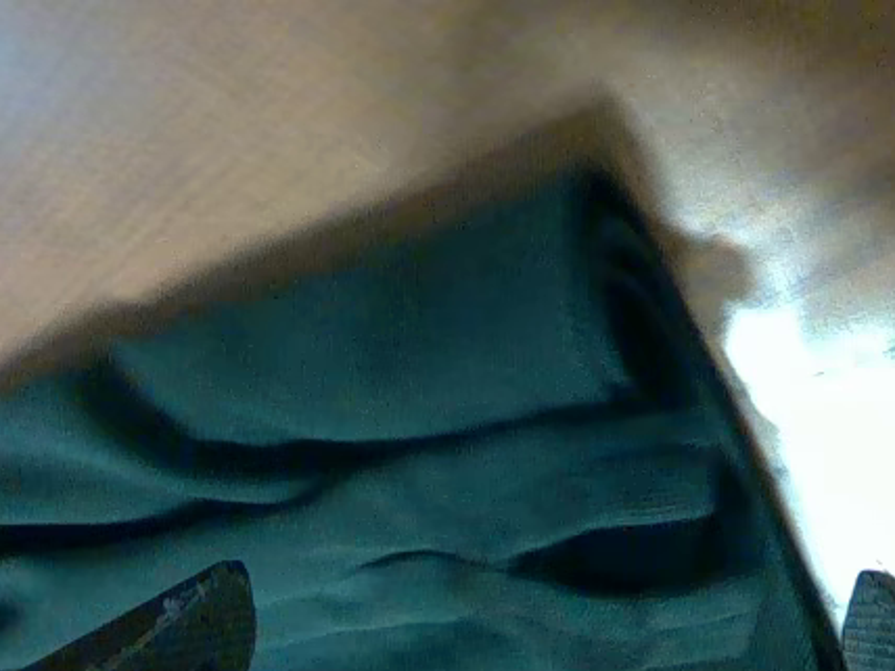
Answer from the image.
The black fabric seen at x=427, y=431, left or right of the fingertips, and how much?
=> 2.8 centimetres to the left
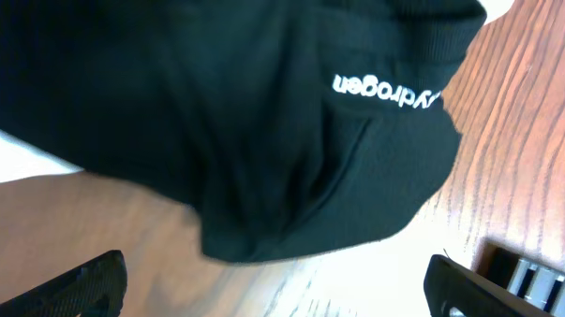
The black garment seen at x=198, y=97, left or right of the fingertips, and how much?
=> 4.5 centimetres to the left
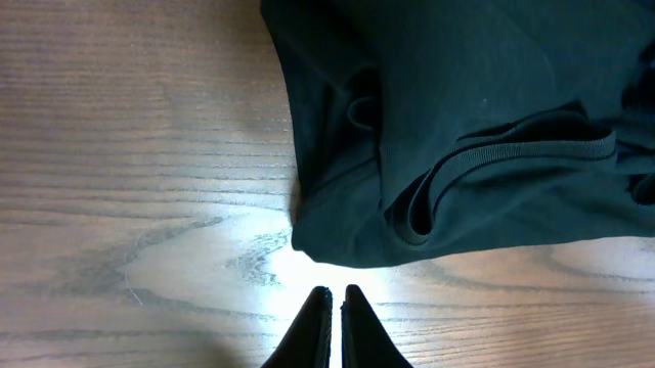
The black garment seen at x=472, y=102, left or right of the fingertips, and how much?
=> 7.0 centimetres to the right
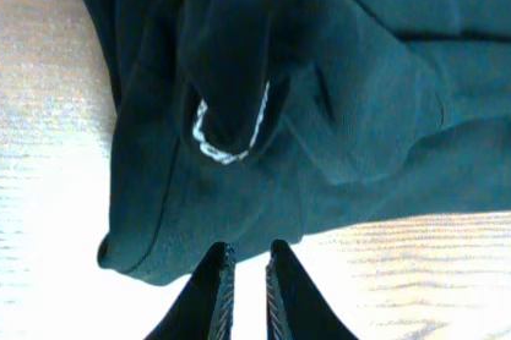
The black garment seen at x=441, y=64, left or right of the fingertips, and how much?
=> 10.2 centimetres to the right
